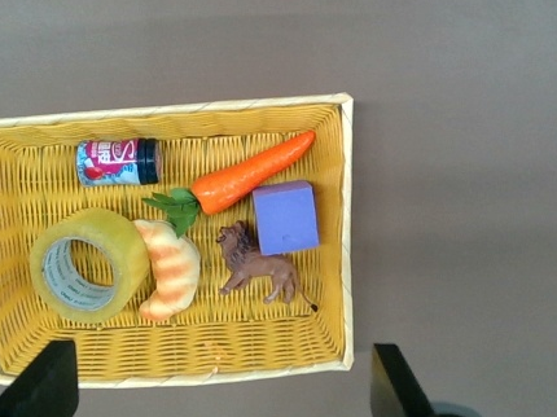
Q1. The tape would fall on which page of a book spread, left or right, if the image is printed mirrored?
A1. right

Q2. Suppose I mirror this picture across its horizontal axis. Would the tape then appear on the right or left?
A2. left

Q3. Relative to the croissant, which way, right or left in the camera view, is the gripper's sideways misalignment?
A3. right

